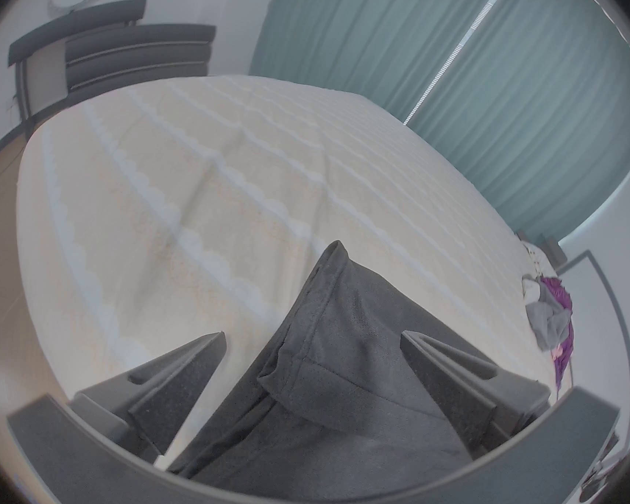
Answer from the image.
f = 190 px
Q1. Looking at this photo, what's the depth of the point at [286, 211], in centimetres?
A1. 17.7 cm

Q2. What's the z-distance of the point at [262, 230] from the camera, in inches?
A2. 6.1 in

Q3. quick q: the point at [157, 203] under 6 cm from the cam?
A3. No

